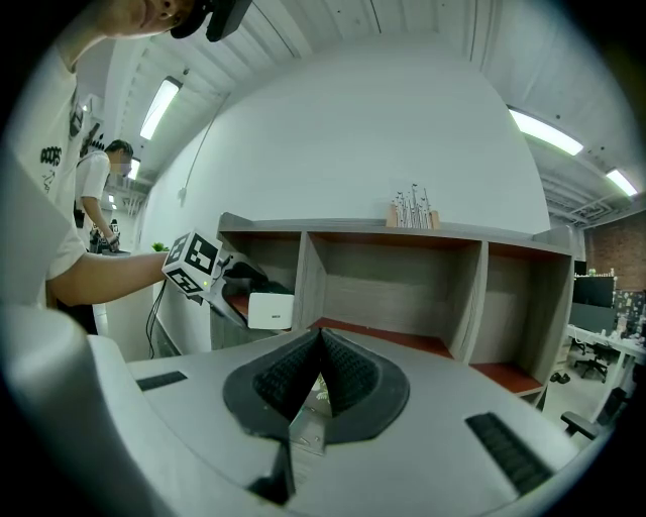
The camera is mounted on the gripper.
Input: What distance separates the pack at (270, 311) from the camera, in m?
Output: The depth is 0.267 m.
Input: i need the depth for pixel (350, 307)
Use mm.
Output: About 374 mm from the camera.
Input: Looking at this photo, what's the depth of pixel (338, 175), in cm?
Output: Pixel (338, 175) sits about 42.0 cm away.
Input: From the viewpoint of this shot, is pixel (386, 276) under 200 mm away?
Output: No
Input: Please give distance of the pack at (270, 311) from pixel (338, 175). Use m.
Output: Estimated: 0.403 m.
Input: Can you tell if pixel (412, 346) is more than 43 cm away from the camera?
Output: No
